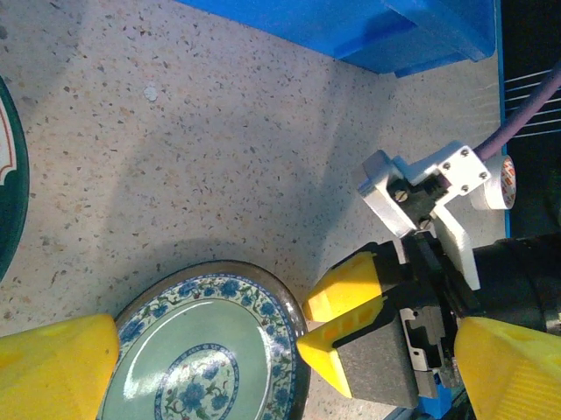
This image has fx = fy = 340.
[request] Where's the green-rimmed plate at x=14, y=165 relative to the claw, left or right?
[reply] Left
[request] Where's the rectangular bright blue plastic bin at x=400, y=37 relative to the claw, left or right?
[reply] Right
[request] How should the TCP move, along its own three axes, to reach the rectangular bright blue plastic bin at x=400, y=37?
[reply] 7.8 cm to the right, then 7.3 cm up, then 19.8 cm forward
